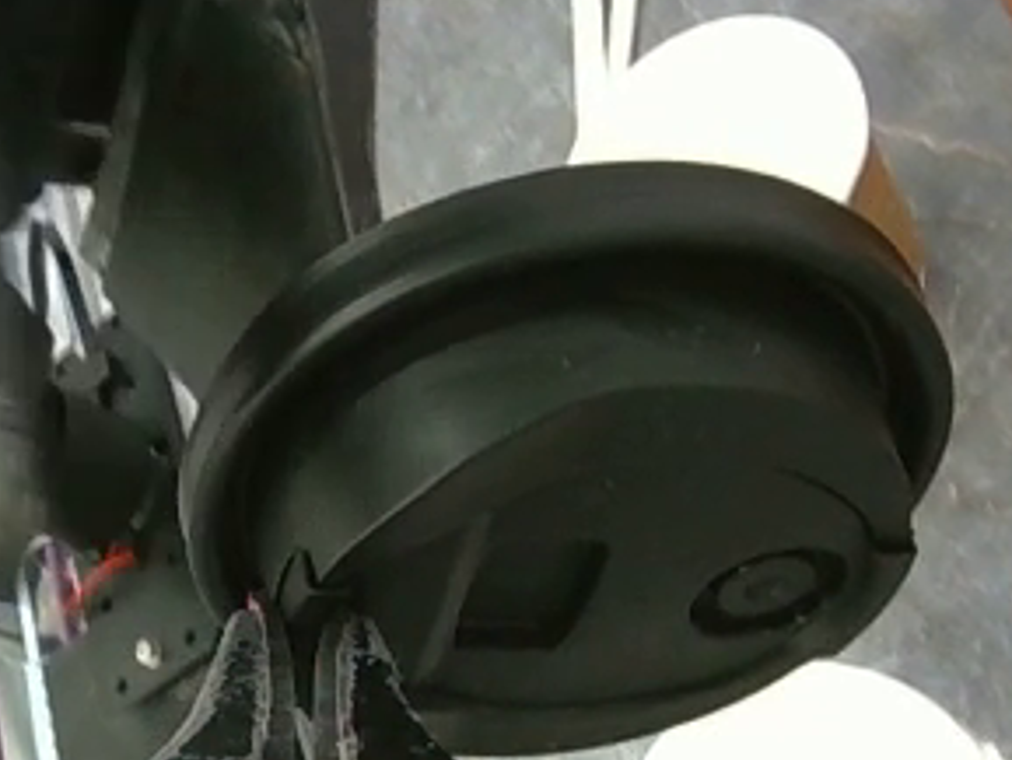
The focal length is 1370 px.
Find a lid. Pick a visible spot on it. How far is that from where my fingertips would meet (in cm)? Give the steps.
Where the fingertips would meet: at (312, 650), depth: about 14.9 cm
Lid: at (583, 460), depth: about 13.2 cm
Ahead = object depth - fingertip depth = 13.2 - 14.9 = -1.7 cm
Right of the fingertips: about 2.6 cm
Down from the fingertips: about -2.1 cm
Total distance = sqrt(ahead^2 + right^2 + down^2) = sqrt((-1.7)^2 + 2.6^2 + (-2.1)^2) = 3.7 cm
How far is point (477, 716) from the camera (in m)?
0.165
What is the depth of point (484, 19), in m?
0.585
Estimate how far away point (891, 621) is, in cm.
39.1
